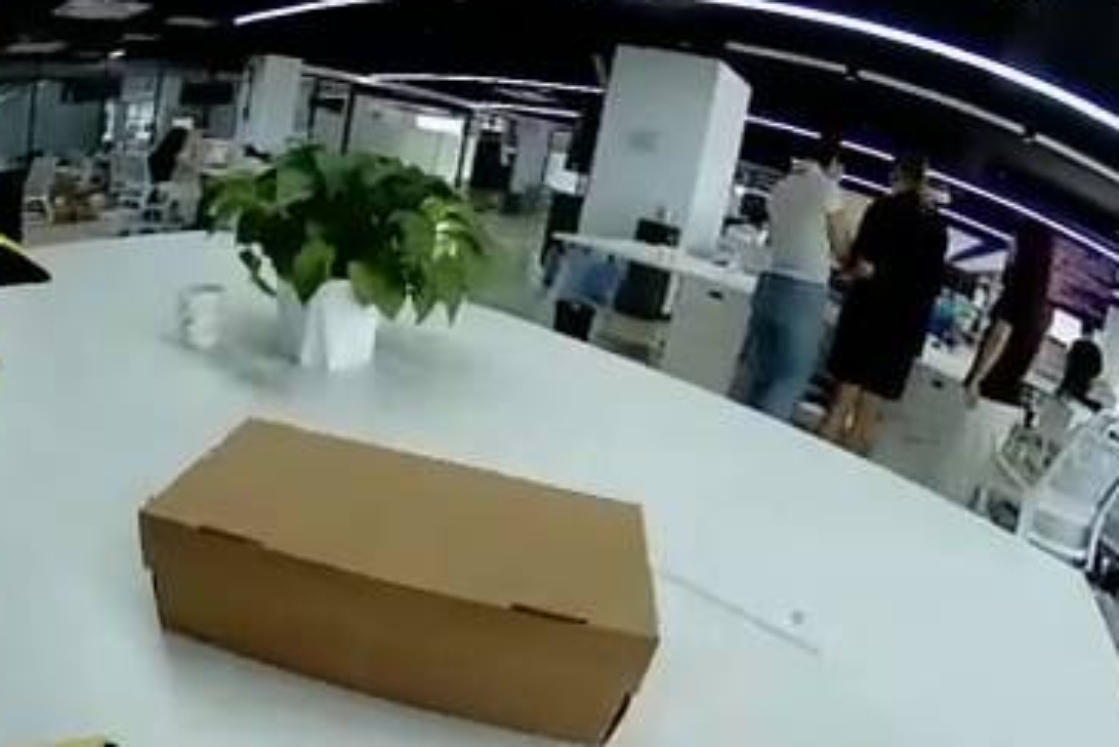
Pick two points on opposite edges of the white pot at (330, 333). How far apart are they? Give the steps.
Physical span ≈ 13.5 cm
Edge pixels: (280, 330), (378, 322)
Span in pixels = √((378 - 280)² + (330 - 322)²) = 98 px
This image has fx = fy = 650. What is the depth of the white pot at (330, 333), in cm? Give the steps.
Depth = focal length · physical span / span in pixels = 650 · 13.5 / 98 = 89.5 cm
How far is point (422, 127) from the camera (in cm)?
576.5
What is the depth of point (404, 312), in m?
1.221
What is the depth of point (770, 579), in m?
0.562
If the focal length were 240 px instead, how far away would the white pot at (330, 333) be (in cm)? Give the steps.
Depth = focal length · physical span / span in pixels = 240 · 13.5 / 98 = 33.1 cm
